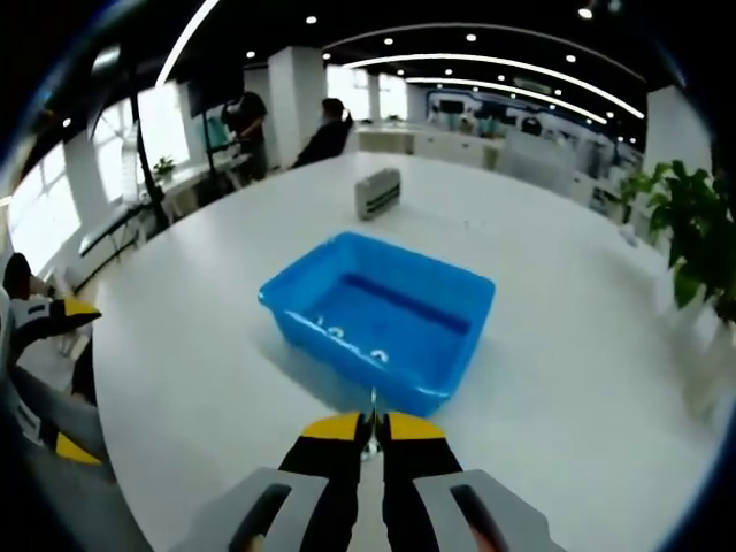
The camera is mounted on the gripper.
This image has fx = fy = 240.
> Find how much deeper the surface at <414, 120> is than the surface at <320, 208> in this image. Reply in plain English.
Close to 466.5 cm.
> Which of these two is further from the camera: the surface at <289, 105>, the surface at <366, 460>? Reply in plain English.
The farther one is the surface at <289, 105>.
> When you look at this picture and think about how far things are from the camera, which would you say is nearer, the surface at <328, 174> or the surface at <278, 357>? Reply in plain English.
The surface at <278, 357>, by the look of it.
> Q: distance between the surface at <414, 120> and the surface at <276, 98>? Reply in plain English.
approx 384.3 cm
> How far from the camera would you say the surface at <276, 98> is? Reply in plain English.
About 270.7 cm.
